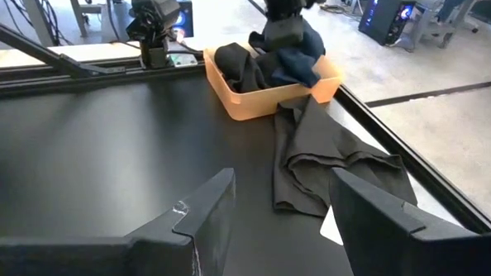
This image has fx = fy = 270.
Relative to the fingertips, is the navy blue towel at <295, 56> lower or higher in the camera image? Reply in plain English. The navy blue towel at <295, 56> is higher in the camera image.
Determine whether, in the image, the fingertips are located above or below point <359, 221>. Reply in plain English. The fingertips appear above point <359, 221> in the image.
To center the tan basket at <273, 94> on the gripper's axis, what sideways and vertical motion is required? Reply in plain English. To line the gripper up with the tan basket at <273, 94> in its own frame, it should move 0.3 in to the right and 1.8 in down.
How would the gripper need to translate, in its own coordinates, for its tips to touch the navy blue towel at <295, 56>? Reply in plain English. Reaching the navy blue towel at <295, 56> means the fingers travel 1.9 in to the right, 0.7 in up and 16.4 in forward.
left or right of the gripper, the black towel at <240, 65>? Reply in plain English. For alignment with the black towel at <240, 65>, the direction of travel is left.
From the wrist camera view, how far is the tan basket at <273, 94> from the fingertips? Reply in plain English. From the end effector fingertips to the tan basket at <273, 94> it is 15.4 in.
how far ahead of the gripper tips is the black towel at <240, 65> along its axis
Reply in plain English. The forward offset of the black towel at <240, 65> from the gripper's fingertips along the tool axis is 16.6 in.
